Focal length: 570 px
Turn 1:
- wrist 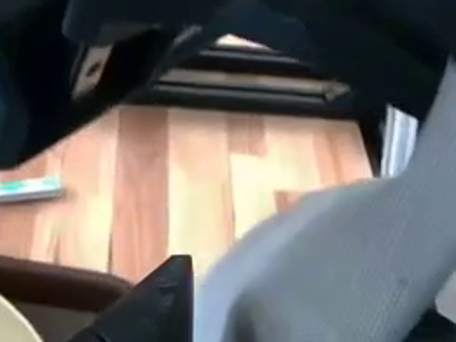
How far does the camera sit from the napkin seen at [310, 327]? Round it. 9 centimetres
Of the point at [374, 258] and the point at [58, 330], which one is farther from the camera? the point at [58, 330]
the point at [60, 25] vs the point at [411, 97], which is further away the point at [60, 25]
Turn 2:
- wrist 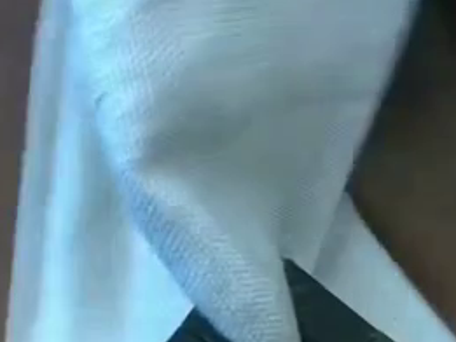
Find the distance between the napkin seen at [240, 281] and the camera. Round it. 9 centimetres
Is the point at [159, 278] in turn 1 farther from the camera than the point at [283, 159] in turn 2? no
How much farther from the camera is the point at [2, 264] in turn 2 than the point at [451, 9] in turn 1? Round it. 7 centimetres
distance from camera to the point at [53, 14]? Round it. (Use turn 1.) 14 centimetres
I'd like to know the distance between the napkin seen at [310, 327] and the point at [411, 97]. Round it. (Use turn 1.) 4 centimetres
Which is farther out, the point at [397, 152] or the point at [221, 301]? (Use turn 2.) the point at [397, 152]
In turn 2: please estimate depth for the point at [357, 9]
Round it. 13 centimetres
